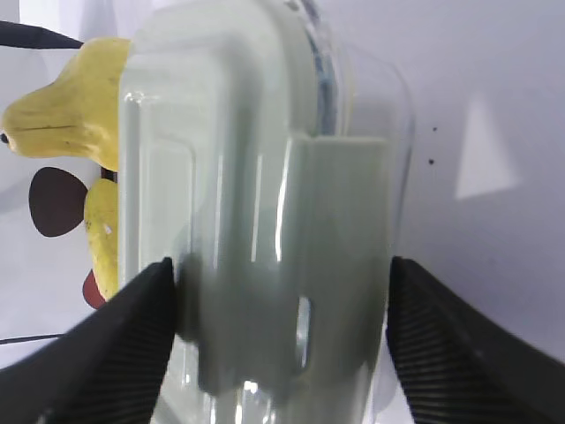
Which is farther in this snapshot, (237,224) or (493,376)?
(237,224)

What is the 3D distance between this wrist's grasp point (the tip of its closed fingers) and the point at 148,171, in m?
0.052

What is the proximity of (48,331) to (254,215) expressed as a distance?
0.326 metres

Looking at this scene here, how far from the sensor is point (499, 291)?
0.359ft

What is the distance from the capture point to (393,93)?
0.427 ft

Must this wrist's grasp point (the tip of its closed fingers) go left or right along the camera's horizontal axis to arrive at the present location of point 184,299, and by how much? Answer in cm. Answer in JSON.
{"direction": "left", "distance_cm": 2.5}

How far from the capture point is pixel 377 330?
113mm

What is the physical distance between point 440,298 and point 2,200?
0.307 m

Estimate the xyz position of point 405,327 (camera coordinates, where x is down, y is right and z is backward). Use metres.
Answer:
(0.031, 0.029, -0.103)

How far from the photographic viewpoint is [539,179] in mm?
100

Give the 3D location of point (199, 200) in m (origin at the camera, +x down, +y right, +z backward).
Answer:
(0.001, -0.021, -0.107)

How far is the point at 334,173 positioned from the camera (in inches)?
3.63

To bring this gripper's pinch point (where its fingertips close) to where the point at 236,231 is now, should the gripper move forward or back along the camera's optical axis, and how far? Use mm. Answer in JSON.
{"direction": "back", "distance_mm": 23}

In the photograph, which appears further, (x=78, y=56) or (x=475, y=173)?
(x=78, y=56)

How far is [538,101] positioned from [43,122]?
199mm

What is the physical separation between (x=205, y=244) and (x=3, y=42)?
0.954ft

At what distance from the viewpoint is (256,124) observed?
0.095m

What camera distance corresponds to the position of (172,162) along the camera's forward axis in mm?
118

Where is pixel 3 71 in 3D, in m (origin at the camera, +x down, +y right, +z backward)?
(-0.088, -0.198, -0.307)

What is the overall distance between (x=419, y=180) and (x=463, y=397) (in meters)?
0.065

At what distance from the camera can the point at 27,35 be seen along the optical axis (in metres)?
0.312

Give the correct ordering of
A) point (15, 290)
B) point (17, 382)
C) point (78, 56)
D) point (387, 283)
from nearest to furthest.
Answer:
point (17, 382) < point (387, 283) < point (78, 56) < point (15, 290)

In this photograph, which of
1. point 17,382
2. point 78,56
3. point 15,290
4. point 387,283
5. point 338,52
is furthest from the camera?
point 15,290

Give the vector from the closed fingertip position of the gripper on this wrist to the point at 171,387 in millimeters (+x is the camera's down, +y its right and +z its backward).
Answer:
(30, -31, -4)

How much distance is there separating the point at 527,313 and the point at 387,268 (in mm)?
34

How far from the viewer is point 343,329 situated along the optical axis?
102 mm

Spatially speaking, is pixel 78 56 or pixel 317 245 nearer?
pixel 317 245
